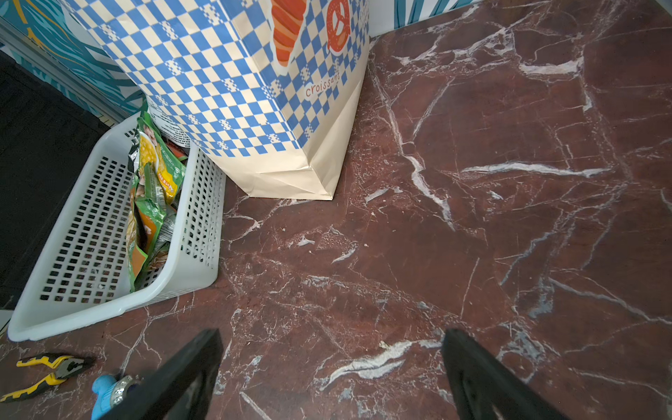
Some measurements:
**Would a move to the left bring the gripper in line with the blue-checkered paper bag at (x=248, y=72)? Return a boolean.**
True

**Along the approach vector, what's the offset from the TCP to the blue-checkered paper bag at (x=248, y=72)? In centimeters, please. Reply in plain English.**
Ignoring sideways offset, the blue-checkered paper bag at (x=248, y=72) is ahead of the fingertips along the approach axis by 15.6 cm.

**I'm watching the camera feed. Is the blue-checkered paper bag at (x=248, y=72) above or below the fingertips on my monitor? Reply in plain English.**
The blue-checkered paper bag at (x=248, y=72) appears above the fingertips in the camera image.

